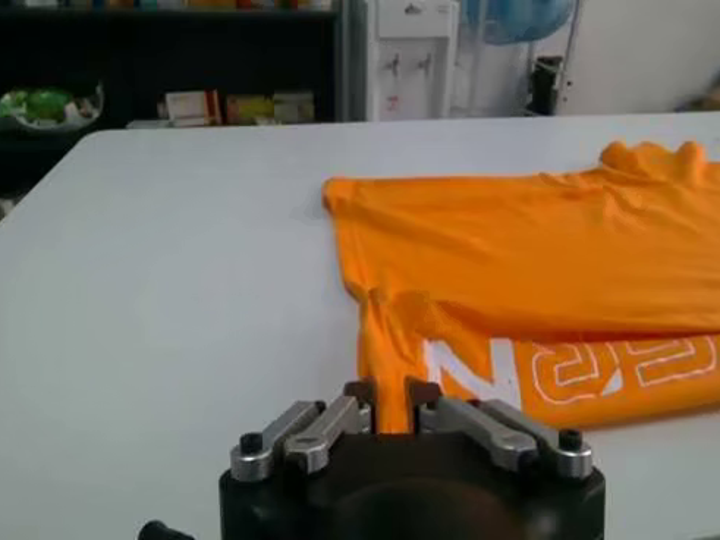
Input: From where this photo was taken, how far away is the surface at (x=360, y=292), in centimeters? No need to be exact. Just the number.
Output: 34
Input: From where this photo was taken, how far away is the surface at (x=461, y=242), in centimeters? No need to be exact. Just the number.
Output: 40
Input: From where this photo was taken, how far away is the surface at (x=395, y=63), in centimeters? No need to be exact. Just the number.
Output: 153
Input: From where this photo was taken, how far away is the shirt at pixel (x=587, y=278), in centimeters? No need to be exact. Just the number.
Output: 37
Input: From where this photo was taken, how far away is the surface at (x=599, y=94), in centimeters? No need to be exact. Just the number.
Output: 208
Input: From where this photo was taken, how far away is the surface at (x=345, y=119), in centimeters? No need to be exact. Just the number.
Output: 177
